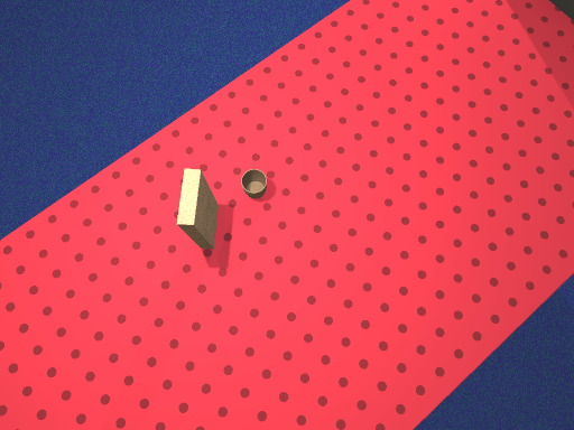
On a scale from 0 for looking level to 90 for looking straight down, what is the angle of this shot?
Roughly 75 degrees
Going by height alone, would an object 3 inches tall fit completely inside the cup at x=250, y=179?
No
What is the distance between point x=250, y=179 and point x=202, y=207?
Roughly 7 inches
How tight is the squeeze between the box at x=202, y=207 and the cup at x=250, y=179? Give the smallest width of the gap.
Roughly 2 inches
